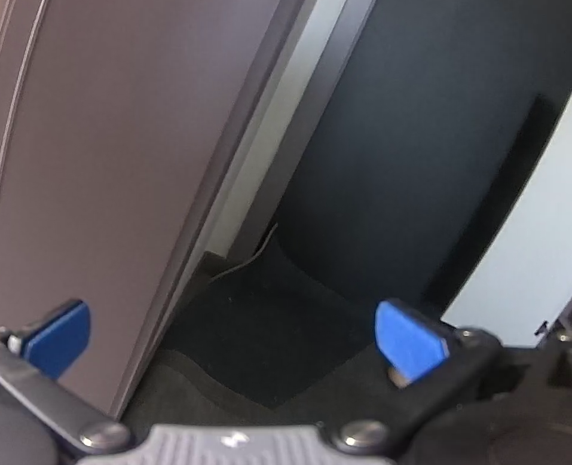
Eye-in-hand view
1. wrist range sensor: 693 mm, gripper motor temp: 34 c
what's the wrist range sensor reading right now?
693 mm
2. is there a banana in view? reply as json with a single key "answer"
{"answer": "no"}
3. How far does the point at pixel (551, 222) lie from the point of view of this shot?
114 centimetres
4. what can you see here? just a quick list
brownish panel, dark panel, white panel, dark floor, thin cord, gripper with blue pads
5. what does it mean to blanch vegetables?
boil briefly, then chill in ice water
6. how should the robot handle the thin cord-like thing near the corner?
gently, without yanking or snagging it
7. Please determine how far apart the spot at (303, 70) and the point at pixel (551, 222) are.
84 centimetres
